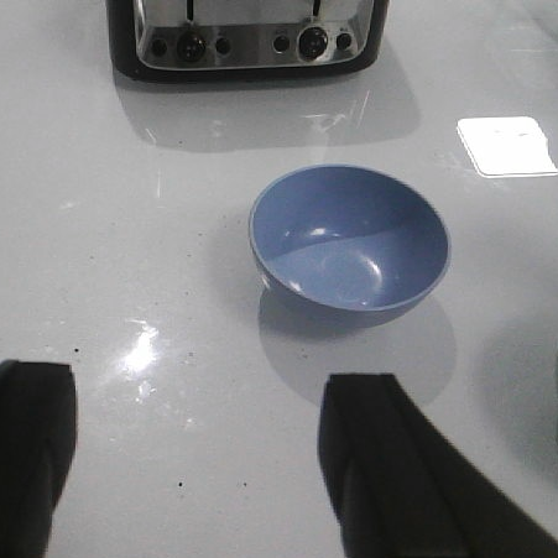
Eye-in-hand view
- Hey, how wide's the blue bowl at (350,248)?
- Around 132 millimetres across.
